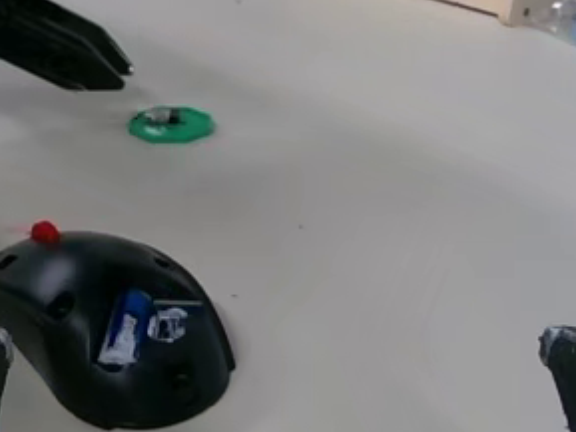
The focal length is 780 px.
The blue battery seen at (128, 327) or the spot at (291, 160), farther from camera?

the spot at (291, 160)

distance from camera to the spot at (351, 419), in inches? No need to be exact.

about 9 in

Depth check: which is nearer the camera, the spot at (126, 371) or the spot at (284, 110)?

the spot at (126, 371)

